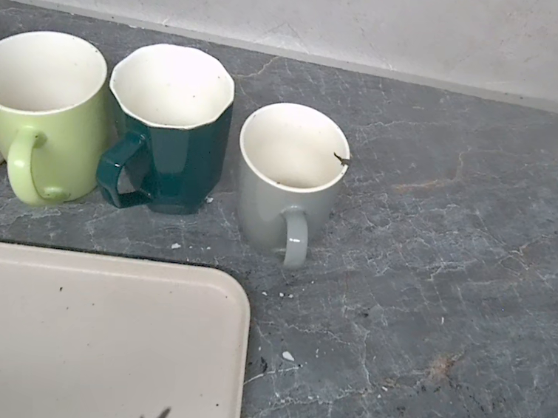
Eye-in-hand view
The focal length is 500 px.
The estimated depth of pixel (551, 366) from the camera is 40.6 cm.
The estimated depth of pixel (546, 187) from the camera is 53.3 cm.
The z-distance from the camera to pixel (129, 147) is 34.4 cm.
